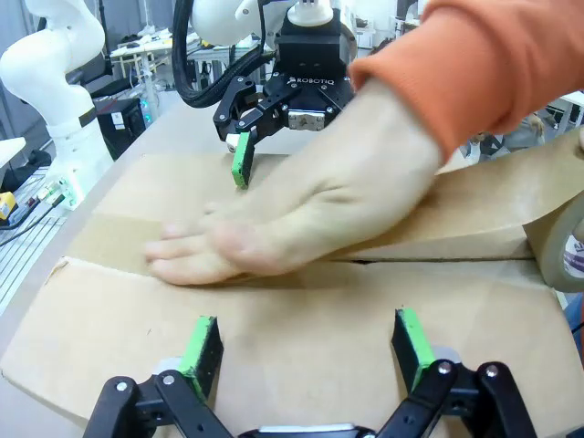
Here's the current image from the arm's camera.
Question: does point <213, 163> sit closer to the lens than point <95, 246> does
Yes or no?
Answer: No.

Question: What's the depth of point <15, 273> in this frame?
Answer: Approx. 19.0in.

Question: Can you tell if point <280, 86> is closer to the camera than point <387, 330>? Yes or no?
Answer: No.

